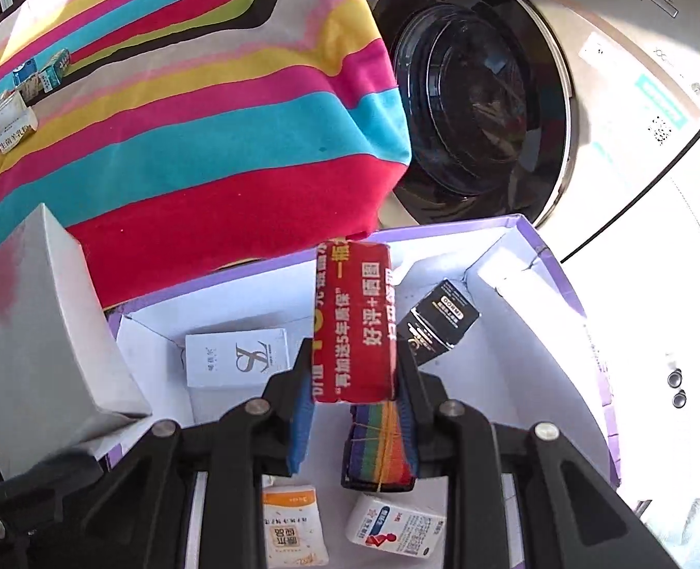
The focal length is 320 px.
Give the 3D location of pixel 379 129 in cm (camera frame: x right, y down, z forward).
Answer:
(1.9, -10.4, 19.5)

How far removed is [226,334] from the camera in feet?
0.74

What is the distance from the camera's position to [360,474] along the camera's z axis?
0.670ft

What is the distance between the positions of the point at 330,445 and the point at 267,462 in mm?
180

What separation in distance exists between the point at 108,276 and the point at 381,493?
0.24 metres

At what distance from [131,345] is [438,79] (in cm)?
55.9

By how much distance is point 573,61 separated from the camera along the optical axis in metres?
0.21

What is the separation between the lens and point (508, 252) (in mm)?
256

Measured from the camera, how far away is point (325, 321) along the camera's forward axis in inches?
4.42

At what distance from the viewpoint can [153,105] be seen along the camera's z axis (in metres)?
0.19

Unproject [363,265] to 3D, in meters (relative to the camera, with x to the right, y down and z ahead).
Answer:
(0.005, -0.007, 0.120)

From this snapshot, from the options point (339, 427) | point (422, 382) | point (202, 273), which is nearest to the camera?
point (422, 382)

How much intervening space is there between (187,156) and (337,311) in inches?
5.79

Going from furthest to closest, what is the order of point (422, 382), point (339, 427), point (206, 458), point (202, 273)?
point (339, 427), point (202, 273), point (422, 382), point (206, 458)

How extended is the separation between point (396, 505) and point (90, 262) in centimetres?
26.3

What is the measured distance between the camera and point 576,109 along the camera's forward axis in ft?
0.81

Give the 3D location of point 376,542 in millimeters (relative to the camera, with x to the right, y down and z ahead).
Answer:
(18, 190, 176)

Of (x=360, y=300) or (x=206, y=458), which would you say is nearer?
(x=206, y=458)

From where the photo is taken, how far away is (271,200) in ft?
0.56

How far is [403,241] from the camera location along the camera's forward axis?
22.1cm

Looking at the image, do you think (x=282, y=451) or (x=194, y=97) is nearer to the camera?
(x=282, y=451)

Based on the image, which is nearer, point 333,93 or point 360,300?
point 360,300

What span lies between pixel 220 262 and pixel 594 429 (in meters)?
0.26
